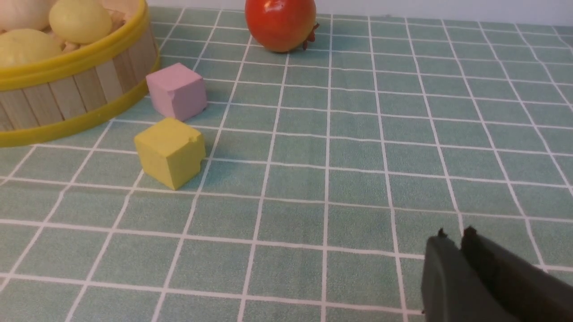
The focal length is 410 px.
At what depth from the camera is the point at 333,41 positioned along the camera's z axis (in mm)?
502

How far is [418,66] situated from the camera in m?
0.464

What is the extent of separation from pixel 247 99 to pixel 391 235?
20.1 cm

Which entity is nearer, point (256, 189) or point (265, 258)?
point (265, 258)

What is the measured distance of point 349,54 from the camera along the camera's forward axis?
18.92 inches

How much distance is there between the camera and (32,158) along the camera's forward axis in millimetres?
334

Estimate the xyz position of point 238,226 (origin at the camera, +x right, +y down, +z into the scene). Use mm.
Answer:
(-40, 42, 289)

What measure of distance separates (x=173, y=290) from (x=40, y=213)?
0.400ft

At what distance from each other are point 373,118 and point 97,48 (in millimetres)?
248

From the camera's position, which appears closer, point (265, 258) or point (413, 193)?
point (265, 258)

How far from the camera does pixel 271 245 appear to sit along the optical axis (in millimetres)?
278

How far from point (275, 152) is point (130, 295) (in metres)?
0.159

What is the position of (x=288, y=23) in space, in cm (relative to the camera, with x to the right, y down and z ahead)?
(-0.7, -15.1, 42.3)

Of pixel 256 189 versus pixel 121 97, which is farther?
pixel 121 97

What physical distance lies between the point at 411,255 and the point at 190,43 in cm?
35.8

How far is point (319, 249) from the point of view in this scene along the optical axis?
0.277m

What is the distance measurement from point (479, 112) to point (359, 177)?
0.161 m

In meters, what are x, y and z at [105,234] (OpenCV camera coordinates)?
(-0.131, 0.045, 0.281)

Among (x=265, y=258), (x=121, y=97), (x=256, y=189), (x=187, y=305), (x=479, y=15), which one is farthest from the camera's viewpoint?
(x=479, y=15)

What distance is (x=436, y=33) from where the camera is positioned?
0.529m

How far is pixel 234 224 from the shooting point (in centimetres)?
29.1

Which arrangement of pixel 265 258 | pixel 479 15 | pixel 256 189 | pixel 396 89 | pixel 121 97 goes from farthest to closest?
pixel 479 15 > pixel 396 89 > pixel 121 97 > pixel 256 189 > pixel 265 258

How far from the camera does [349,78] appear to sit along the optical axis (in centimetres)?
44.1
